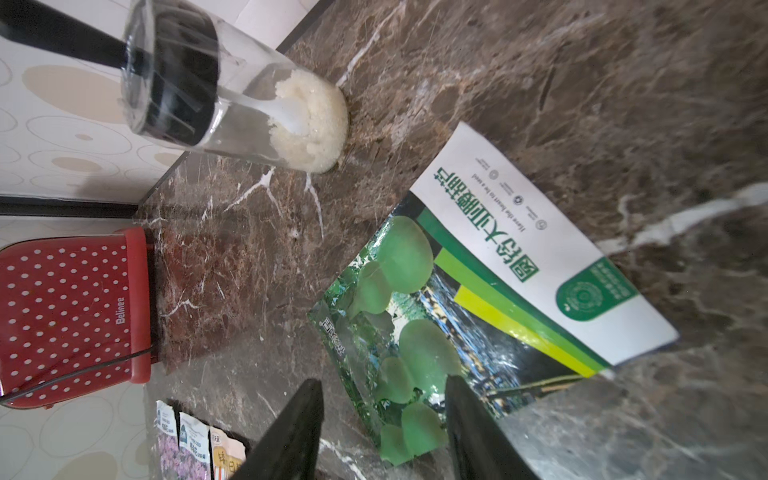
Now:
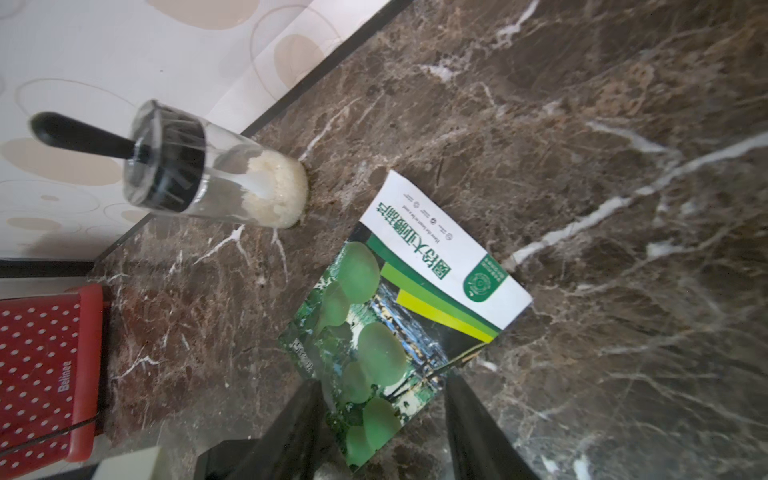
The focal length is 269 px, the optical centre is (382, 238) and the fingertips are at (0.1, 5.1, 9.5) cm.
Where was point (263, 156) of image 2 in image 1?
[293, 78]
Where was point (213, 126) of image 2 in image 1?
[230, 27]
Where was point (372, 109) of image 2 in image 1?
[441, 1]
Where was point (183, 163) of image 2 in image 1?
[188, 73]
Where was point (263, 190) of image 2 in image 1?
[294, 123]
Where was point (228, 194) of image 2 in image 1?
[253, 127]
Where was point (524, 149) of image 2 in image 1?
[727, 38]
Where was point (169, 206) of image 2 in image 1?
[179, 136]
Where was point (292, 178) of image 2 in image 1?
[329, 107]
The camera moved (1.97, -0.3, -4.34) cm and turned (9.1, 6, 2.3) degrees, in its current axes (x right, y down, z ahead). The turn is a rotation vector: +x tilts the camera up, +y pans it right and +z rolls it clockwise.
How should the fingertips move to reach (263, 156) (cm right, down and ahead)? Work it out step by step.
Match in image 1: (293, 78)
Lens distortion: small
Corrected for the turn = (293, 78) rotated by (-9.1, -6, -2.3) degrees = (263, 130)
Shift in y = 130 - 156 = -26 px
Pixels from centre = 130 - 238 = -108 px
Depth = (focal length × move down - pixels from centre × move ahead) / shift = (269 × (-0.3) - (-108) × (-4.34)) / (-26) = (-80.7 - 468.72) / (-26) = -549.42 / (-26) = 21.1 cm
Right of the camera ≈ -9.4 cm
Down from the camera ≈ -6.0 cm
Offset = (right, down, depth) - fingertips = (-9.4, -6.0, 21.1) - (0.1, 5.1, 9.5) = (-9.5, -11.1, 11.6) cm
Would closing now pinch that exact spot? no
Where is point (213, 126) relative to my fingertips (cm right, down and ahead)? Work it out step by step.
Match in image 1: (230, 27)
Lens distortion: small
Corrected for the turn = (230, 27) rotated by (-9.1, -6, -2.3) degrees = (202, 84)
Shift in y = 84 - 126 = -42 px
Pixels from centre = 84 - 238 = -154 px
Depth = (focal length × move down - pixels from centre × move ahead) / shift = (269 × (-0.3) - (-154) × (-4.34)) / (-42) = (-80.7 - 668.36) / (-42) = -749.06 / (-42) = 17.8 cm
Right of the camera ≈ -11.2 cm
Down from the camera ≈ -6.9 cm
Offset = (right, down, depth) - fingertips = (-11.2, -6.9, 17.8) - (0.1, 5.1, 9.5) = (-11.3, -12.0, 8.3) cm
Would closing now pinch that exact spot? no
